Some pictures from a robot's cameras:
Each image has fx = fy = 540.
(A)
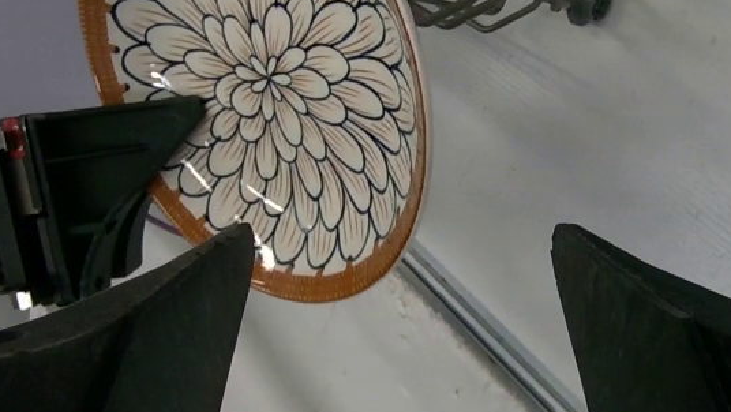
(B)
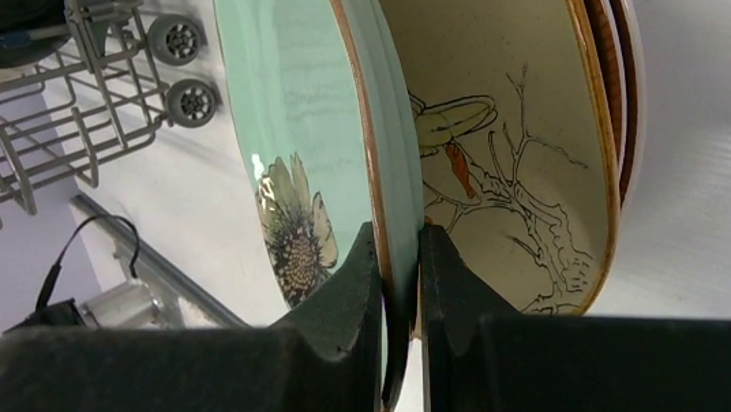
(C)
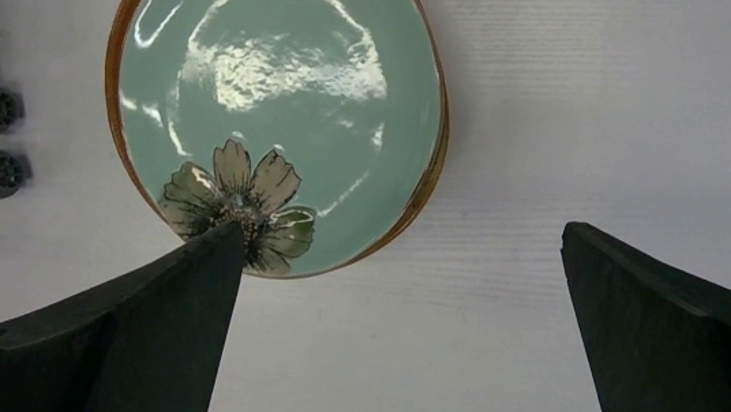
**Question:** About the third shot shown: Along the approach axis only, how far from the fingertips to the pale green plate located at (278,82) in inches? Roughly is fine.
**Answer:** 5

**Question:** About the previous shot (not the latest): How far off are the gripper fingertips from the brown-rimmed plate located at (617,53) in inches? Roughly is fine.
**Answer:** 3

